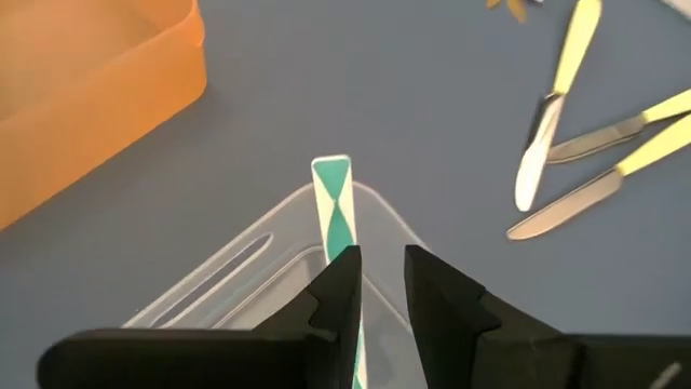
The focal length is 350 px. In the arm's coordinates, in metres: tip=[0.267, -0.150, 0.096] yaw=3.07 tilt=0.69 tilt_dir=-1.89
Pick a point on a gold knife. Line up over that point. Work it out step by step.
Gold knife: at (673, 138)
Spot straight below the gripper: (330, 285)
Error right in the picture ≈ 0.264 m
Error up in the picture ≈ 0.112 m
Picture right, in the arm's axes = (cos(yaw), sin(yaw)) = (cos(3.07), sin(3.07)) = (-0.997, 0.072)
Picture up, in the arm's axes = (-sin(yaw), cos(yaw)) = (-0.072, -0.997)
Move = error right × picture right + error up × picture up = 0.264 × (-0.997, 0.072) + 0.112 × (-0.072, -0.997) = (-0.271, -0.093) m
Target = tip + move = (0.267, -0.150) + (-0.271, -0.093) = (-0.004, -0.243) m
Length of the move = √((-0.271)² + (-0.093)²) = 0.287 m
Lined up before the move (within 0.02 m)? 0.287 ≥ 0.02, so no
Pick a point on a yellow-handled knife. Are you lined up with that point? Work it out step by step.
Yellow-handled knife: at (577, 41)
Spot straight below the gripper: (330, 285)
Error right in the picture ≈ 0.199 m
Error up in the picture ≈ 0.196 m
Picture right, in the arm's axes = (cos(yaw), sin(yaw)) = (cos(3.07), sin(3.07)) = (-0.997, 0.072)
Picture up, in the arm's axes = (-sin(yaw), cos(yaw)) = (-0.072, -0.997)
Move = error right × picture right + error up × picture up = 0.199 × (-0.997, 0.072) + 0.196 × (-0.072, -0.997) = (-0.213, -0.181) m
Target = tip + move = (0.267, -0.150) + (-0.213, -0.181) = (0.054, -0.331) m
Length of the move = √((-0.213)² + (-0.181)²) = 0.280 m
Lined up (within 0.02 m)? 0.280 ≥ 0.02, so no
